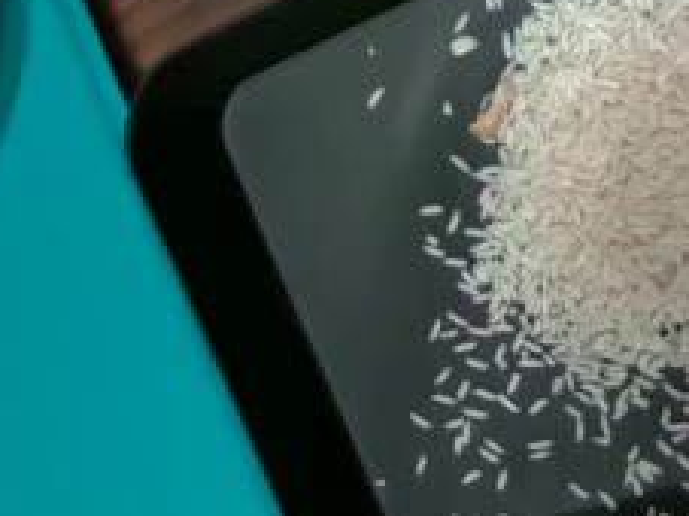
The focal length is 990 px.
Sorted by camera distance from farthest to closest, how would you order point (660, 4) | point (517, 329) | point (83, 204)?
1. point (83, 204)
2. point (517, 329)
3. point (660, 4)

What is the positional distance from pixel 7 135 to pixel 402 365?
0.464 feet

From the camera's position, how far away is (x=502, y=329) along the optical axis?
0.275 m

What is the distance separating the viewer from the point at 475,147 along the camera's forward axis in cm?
26.6

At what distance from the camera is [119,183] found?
0.296 m

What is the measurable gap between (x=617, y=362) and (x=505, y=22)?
0.309 feet

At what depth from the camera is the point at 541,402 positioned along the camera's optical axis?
27.6cm

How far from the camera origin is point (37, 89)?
295mm

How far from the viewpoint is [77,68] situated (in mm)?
290

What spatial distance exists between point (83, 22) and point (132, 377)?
0.110m

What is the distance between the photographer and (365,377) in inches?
11.35

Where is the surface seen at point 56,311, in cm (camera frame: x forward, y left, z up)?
(31.1, 9.3, -1.7)

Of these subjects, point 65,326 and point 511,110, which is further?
point 65,326

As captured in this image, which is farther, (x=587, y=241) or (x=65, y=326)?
(x=65, y=326)

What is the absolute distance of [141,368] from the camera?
30.7cm

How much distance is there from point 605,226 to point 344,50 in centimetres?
8.3

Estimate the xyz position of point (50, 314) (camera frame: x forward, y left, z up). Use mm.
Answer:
(312, 96, -18)

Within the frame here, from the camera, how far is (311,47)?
0.895 ft

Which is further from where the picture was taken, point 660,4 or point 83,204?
point 83,204

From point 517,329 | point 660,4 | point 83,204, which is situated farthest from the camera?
point 83,204

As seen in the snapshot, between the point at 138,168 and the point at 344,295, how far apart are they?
72 millimetres

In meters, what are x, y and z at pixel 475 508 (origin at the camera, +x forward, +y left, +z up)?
(0.288, -0.037, -0.072)

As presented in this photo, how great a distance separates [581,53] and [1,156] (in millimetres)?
176
